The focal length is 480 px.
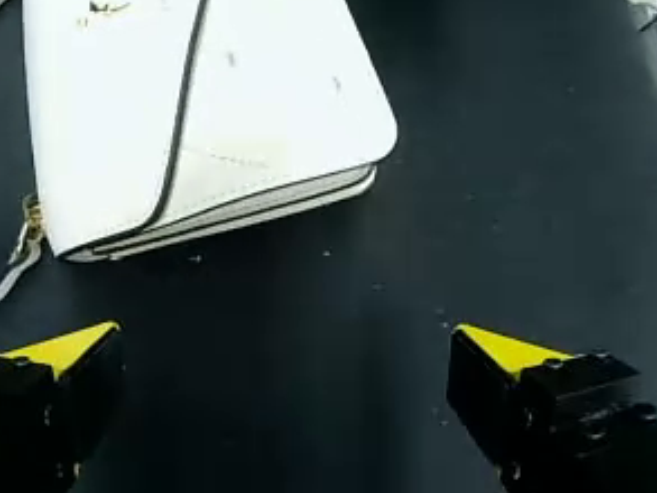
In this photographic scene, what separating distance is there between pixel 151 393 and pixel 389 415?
10.8 centimetres

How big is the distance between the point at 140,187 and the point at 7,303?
10.6 cm

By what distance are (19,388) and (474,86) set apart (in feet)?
0.774

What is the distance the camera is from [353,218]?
215 mm

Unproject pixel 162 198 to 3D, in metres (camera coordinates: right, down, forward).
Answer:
(-0.056, -0.015, 0.153)

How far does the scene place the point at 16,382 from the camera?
0.066 meters

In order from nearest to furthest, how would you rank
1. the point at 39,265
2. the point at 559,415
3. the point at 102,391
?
1. the point at 559,415
2. the point at 102,391
3. the point at 39,265

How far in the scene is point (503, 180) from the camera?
0.229m

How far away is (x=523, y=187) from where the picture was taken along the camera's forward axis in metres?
0.231

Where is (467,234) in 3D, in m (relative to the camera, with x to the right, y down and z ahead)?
(0.067, -0.005, 0.224)

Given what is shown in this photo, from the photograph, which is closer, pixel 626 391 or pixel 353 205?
pixel 626 391

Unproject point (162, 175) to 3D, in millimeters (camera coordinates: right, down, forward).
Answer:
(-56, -23, 153)

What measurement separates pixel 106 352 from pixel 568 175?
0.775 ft

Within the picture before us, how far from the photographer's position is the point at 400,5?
229 millimetres

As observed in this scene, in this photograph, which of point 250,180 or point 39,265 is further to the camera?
point 39,265

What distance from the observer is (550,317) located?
22.7 centimetres

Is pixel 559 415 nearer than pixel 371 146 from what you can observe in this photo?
Yes

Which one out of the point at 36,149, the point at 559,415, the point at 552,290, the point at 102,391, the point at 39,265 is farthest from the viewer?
the point at 552,290

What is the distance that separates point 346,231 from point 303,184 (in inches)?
2.31

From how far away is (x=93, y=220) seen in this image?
151mm

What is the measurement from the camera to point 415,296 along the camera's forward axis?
0.713 feet

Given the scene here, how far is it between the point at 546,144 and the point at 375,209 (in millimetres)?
105

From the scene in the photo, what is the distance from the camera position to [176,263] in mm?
202
